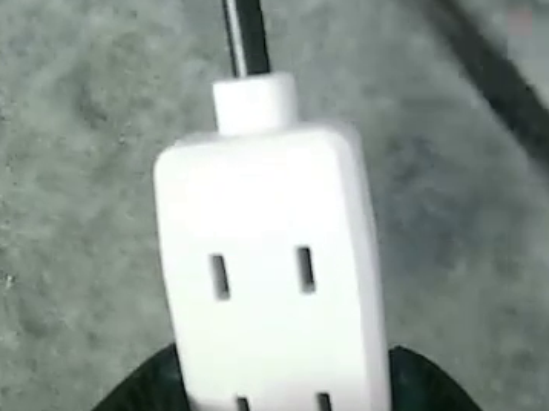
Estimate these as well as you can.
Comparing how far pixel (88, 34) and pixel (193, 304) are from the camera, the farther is pixel (88, 34).
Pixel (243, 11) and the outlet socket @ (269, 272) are 3.9 cm apart.
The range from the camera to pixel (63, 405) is 19.4 cm.
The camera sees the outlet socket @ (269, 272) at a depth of 10.5 cm.
